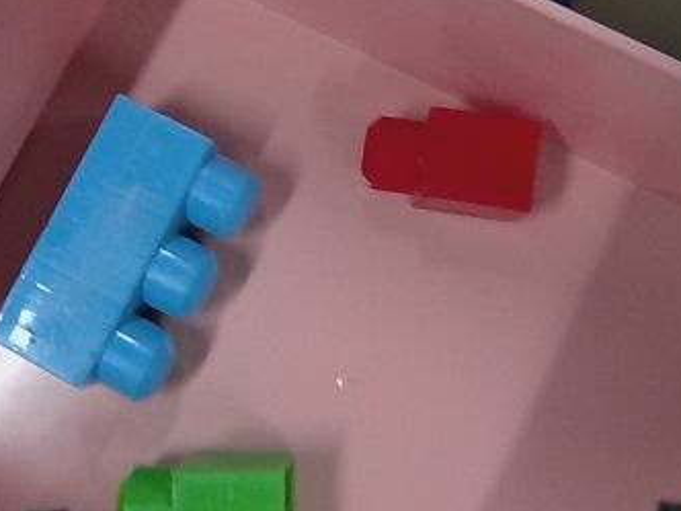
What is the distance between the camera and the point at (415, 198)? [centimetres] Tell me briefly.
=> Approximately 35 cm.
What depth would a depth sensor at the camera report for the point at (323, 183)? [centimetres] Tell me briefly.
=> Looks like 37 cm.
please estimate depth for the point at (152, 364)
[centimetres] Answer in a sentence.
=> It's roughly 34 cm from the lens.
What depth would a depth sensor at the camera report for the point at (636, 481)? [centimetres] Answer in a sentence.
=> That's 37 cm.
